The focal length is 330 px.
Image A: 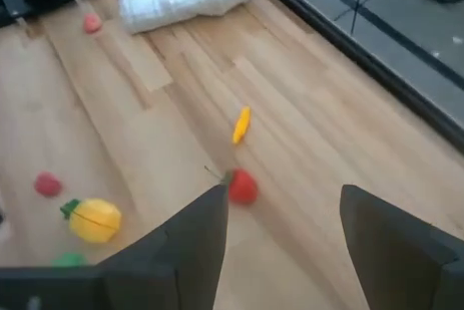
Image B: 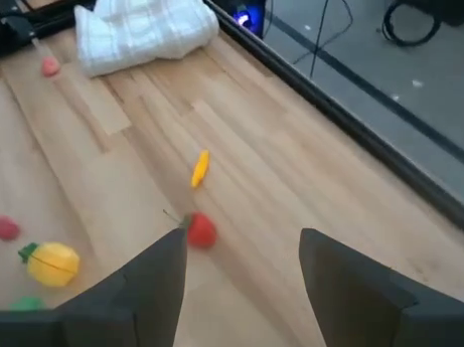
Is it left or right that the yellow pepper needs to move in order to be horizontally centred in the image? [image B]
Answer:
right
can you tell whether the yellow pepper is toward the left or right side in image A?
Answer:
left
